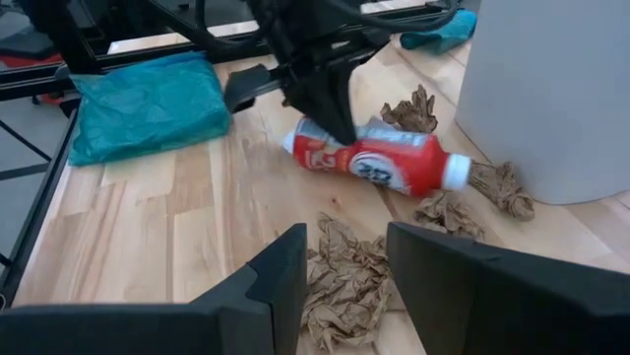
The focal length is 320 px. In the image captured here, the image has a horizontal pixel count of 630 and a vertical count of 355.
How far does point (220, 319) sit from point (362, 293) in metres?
0.239

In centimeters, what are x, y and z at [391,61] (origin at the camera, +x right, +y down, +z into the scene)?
(13.4, -21.1, 57.0)

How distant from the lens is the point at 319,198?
35.4 cm

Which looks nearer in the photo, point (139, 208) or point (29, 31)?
point (139, 208)

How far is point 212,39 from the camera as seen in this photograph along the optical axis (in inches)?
22.45

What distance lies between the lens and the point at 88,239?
328 millimetres

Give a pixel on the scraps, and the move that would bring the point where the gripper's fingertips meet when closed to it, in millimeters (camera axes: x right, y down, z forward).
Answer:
(344, 286), offset (11, 67, 146)

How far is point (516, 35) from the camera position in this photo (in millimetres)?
302

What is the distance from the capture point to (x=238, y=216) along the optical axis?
13.42 inches

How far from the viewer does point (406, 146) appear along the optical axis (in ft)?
1.036

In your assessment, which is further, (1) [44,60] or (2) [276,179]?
(1) [44,60]

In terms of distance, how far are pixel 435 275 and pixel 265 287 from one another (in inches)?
1.54

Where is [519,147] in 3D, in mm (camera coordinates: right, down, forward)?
(213, -34, 333)

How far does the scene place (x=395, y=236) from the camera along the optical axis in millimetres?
100

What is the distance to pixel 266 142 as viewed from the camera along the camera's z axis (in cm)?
42.5

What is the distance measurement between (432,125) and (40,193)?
481 mm

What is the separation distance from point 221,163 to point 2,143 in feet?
6.909

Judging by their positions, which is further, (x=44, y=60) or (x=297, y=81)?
(x=44, y=60)
